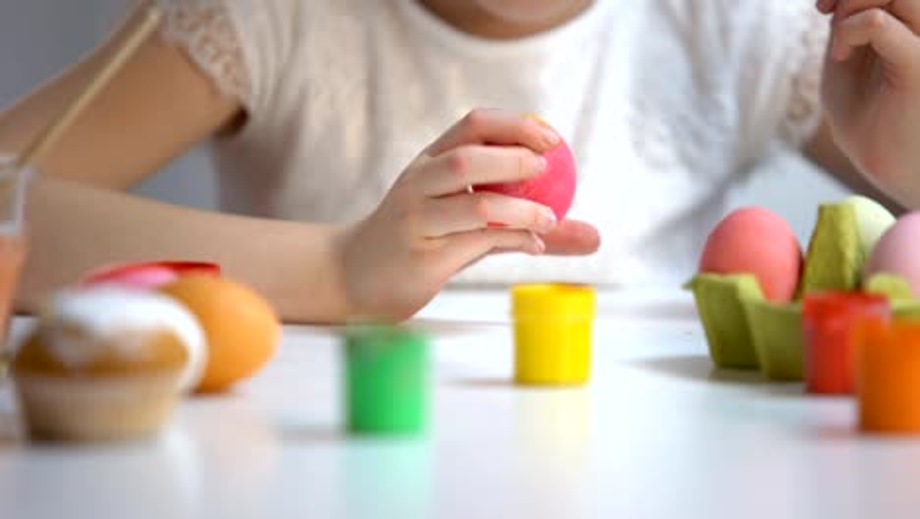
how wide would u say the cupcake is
approximately 0.066 m
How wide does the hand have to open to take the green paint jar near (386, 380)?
approximately 0.030 m
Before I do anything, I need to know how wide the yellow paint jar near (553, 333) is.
approximately 0.030 m
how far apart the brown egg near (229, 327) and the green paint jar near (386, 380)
approximately 0.091 m
